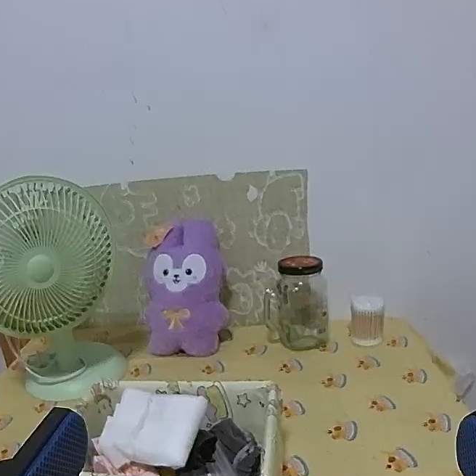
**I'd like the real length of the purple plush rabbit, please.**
224mm.

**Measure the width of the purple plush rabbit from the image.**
120mm.

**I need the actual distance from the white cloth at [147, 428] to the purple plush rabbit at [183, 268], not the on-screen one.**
378mm.

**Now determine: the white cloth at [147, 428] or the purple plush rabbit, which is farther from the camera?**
The purple plush rabbit.

